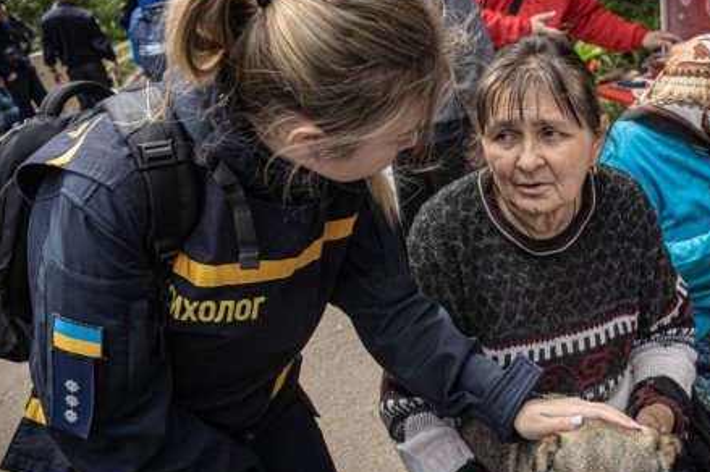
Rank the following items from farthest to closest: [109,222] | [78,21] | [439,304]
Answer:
[78,21] > [439,304] > [109,222]

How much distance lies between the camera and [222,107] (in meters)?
1.26

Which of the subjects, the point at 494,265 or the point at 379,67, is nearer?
the point at 379,67

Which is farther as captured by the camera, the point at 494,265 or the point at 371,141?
the point at 494,265

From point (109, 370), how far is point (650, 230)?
1370mm

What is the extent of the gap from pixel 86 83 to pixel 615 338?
1.44 metres

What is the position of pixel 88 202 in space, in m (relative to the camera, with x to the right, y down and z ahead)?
(-0.42, -0.05, 1.16)

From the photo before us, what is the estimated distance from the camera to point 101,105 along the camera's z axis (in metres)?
1.37

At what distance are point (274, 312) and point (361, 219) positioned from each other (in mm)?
337

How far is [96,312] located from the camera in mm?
1163

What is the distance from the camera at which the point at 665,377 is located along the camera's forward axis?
67.4 inches

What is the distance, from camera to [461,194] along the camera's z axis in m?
1.83

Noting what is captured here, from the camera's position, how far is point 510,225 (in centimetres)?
177

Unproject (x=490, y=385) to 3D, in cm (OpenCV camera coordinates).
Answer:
(31, 34, 157)

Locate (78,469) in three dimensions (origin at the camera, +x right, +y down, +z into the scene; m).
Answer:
(-0.49, 0.42, 1.30)

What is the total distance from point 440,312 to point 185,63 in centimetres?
82

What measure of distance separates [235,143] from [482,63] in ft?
6.43

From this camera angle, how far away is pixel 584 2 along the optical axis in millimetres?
4041

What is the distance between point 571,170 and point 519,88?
25 centimetres

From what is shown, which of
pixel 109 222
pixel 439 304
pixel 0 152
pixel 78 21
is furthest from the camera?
pixel 78 21

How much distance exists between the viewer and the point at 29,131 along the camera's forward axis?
1444 mm

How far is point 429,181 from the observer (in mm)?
3527

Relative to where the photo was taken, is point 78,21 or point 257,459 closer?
point 257,459
